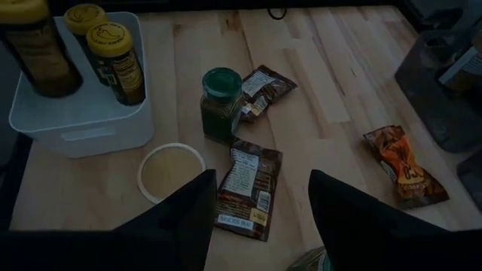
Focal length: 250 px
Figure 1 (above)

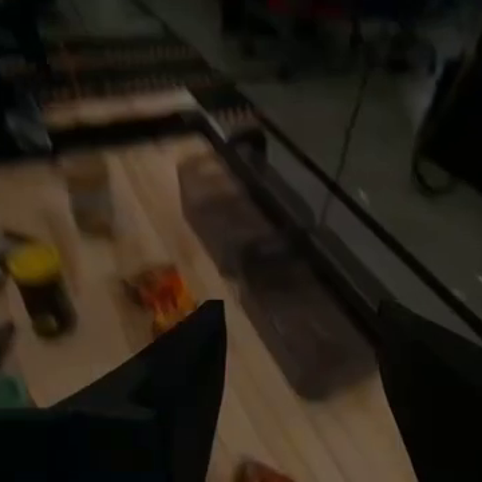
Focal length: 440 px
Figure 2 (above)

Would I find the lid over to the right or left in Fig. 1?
left
